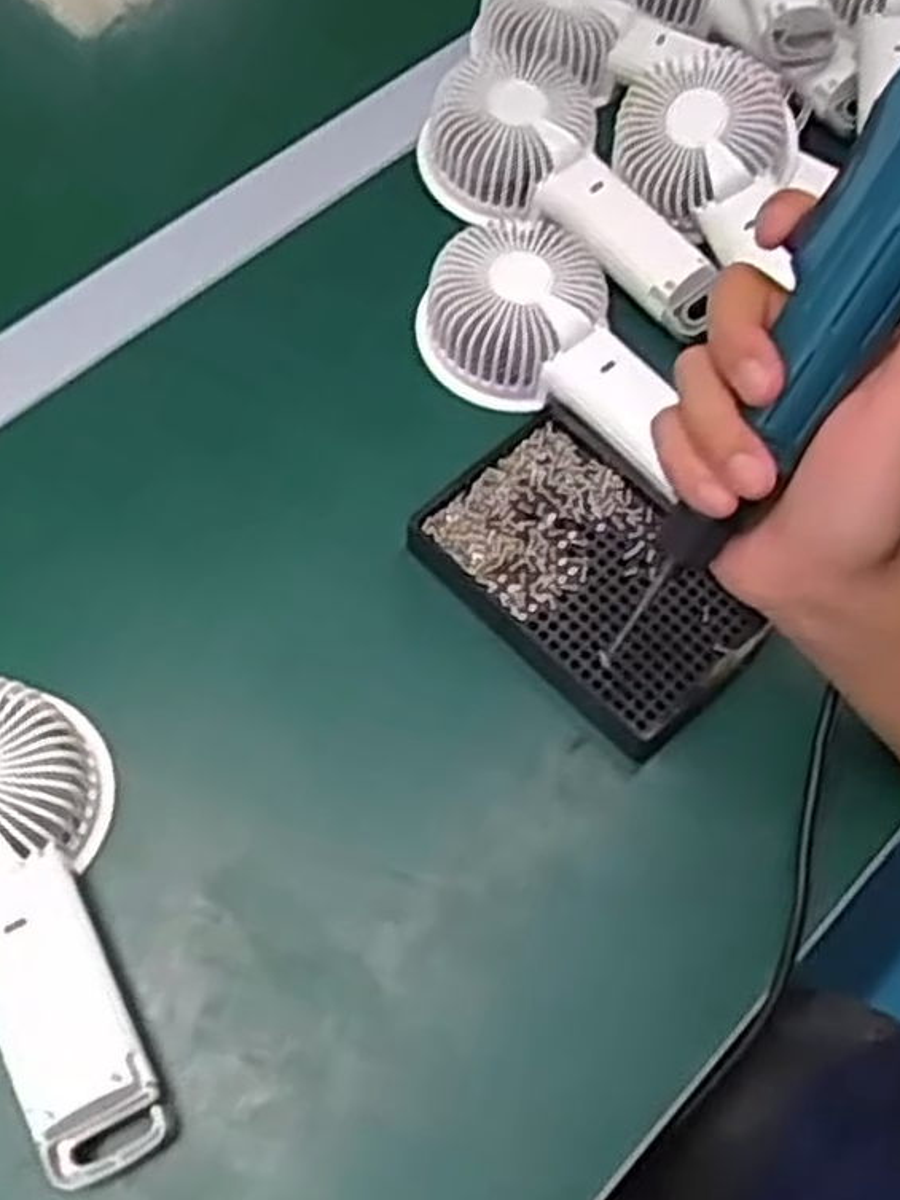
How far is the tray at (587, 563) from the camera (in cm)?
49.9
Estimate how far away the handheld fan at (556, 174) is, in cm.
57.8
